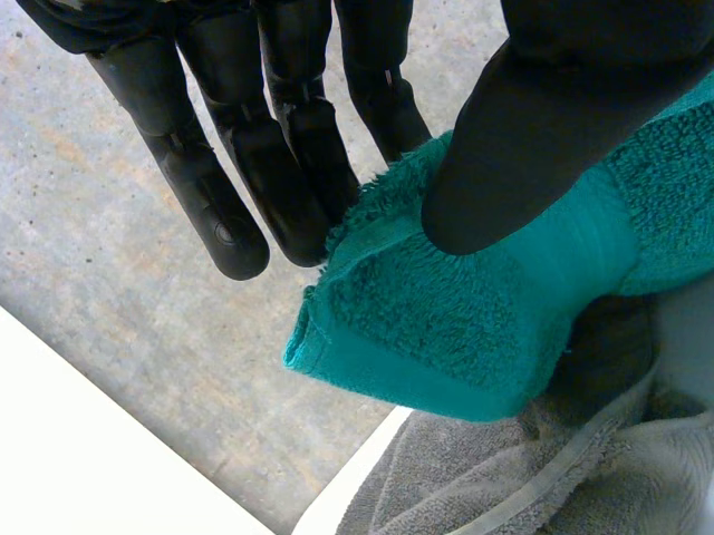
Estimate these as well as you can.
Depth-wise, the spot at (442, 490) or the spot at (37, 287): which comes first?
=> spot at (442, 490)
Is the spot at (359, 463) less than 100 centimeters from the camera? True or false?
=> True
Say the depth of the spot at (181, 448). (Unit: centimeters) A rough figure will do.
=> 62
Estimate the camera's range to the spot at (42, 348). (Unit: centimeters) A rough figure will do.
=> 59
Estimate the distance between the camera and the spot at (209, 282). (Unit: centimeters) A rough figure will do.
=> 62
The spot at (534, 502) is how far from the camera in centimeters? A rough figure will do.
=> 22
